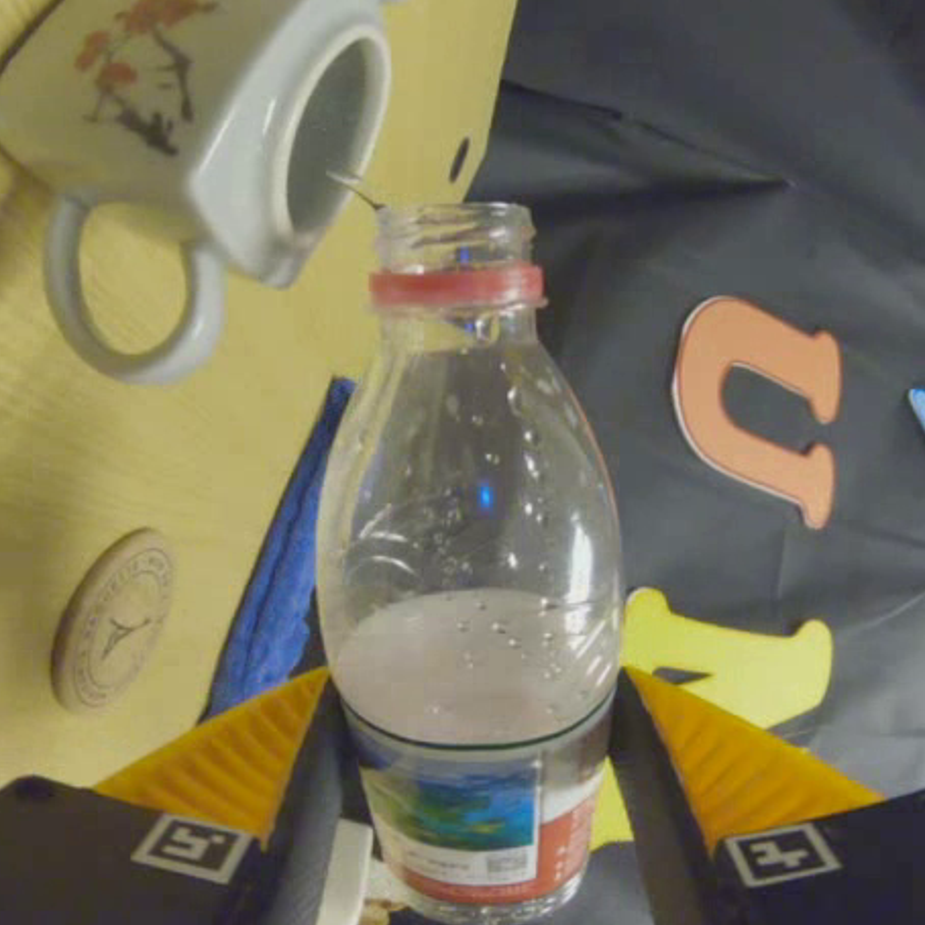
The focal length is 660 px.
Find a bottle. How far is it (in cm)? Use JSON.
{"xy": [465, 502], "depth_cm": 10.4}
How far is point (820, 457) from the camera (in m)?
0.90
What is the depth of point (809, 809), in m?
0.07
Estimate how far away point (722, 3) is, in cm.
79.5
